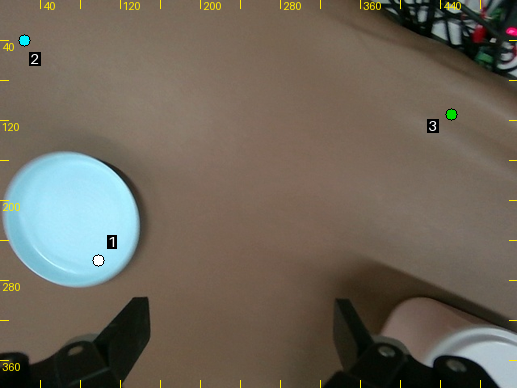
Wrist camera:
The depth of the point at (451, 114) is 42.3 centimeters.
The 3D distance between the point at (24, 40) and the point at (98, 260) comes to 31.6 centimeters.
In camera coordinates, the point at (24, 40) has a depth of 42.1 centimeters.
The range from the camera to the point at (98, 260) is 44.6 centimeters.
